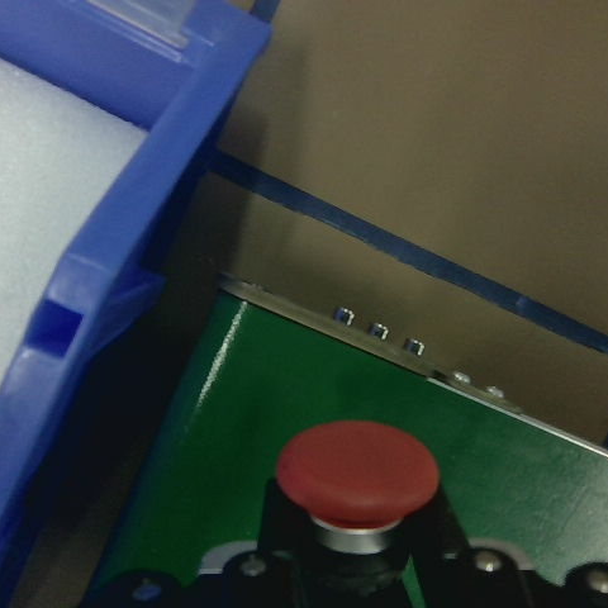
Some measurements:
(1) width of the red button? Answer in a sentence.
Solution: To grasp the red button, the gripper must open about 4.0 centimetres.
